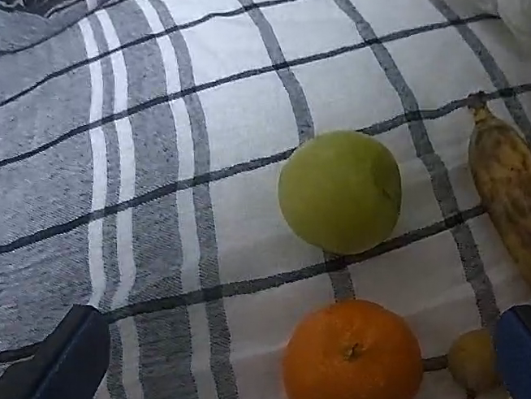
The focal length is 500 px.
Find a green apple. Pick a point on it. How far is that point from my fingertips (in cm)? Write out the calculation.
Where the fingertips would meet: at (300, 301), depth ~ 13.1 cm
Green apple: at (340, 185), depth ~ 17.9 cm
Ahead = object depth - fingertip depth = 17.9 - 13.1 = 4.8 cm
Right of the fingertips ~ 1.4 cm
Down from the fingertips ~ -3.0 cm
Straight-line distance = sqrt(ahead**2 + right**2 + down**2) = sqrt(4.8**2 + 1.4**2 + (-3.0)**2) = 5.8 cm
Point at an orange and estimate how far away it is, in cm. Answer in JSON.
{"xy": [354, 369], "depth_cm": 14.5}
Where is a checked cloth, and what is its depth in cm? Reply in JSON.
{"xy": [124, 123], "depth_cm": 26.9}
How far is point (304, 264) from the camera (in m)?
0.206
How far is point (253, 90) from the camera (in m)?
0.269
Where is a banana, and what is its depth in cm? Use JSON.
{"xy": [516, 192], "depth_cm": 18.6}
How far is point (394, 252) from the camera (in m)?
0.205
